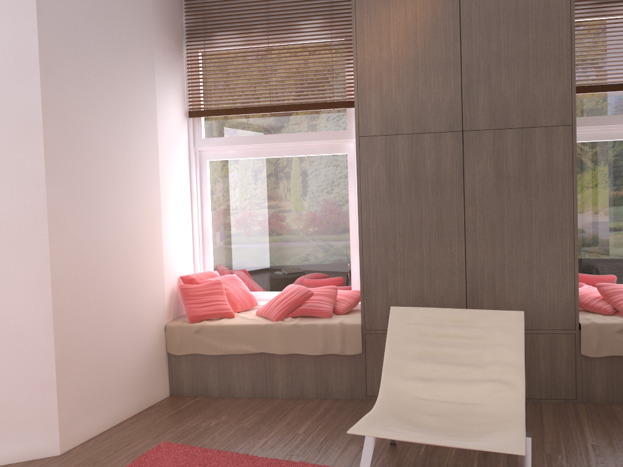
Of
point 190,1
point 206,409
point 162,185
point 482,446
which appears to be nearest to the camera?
point 482,446

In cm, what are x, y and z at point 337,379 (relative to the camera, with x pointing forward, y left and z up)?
(377, -18, -101)

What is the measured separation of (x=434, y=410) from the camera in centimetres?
267

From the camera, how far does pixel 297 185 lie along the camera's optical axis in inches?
176

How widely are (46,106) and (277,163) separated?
75.4 inches

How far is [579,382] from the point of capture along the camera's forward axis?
3.54 meters

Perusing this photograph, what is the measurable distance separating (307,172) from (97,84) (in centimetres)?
175

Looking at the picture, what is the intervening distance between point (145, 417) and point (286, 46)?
9.72ft

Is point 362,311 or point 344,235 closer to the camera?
point 362,311

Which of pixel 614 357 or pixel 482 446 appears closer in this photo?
pixel 482 446

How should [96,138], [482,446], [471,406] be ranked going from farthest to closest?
1. [96,138]
2. [471,406]
3. [482,446]

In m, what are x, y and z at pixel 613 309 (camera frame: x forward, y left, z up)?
(3.69, -2.05, -0.52)

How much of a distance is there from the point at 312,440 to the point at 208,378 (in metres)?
1.11

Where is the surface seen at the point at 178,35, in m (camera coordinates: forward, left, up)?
(4.32, 1.06, 1.57)

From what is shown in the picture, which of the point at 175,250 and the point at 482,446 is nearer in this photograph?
the point at 482,446

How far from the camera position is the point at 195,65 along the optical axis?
14.7ft

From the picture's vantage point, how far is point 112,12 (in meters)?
3.47

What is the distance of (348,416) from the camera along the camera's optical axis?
11.3 feet

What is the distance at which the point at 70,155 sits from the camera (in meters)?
3.13

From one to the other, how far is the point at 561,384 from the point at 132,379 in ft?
9.24

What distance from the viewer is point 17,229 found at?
9.58 ft

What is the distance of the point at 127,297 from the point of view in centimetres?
356

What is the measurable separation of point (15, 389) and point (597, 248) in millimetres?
4045
